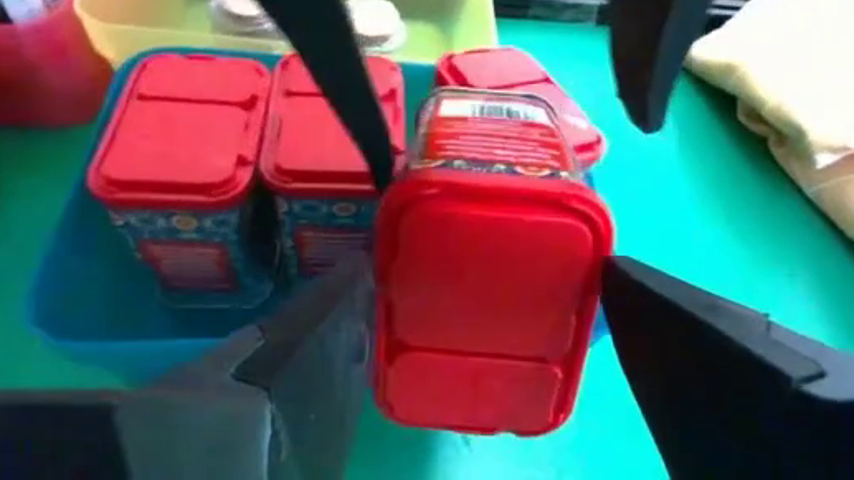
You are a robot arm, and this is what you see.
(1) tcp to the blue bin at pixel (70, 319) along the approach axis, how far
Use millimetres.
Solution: 46 mm
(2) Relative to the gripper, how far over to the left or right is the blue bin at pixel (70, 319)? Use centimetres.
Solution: left: 13.1 cm
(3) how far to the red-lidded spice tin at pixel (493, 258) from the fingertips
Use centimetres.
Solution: 0.5 cm
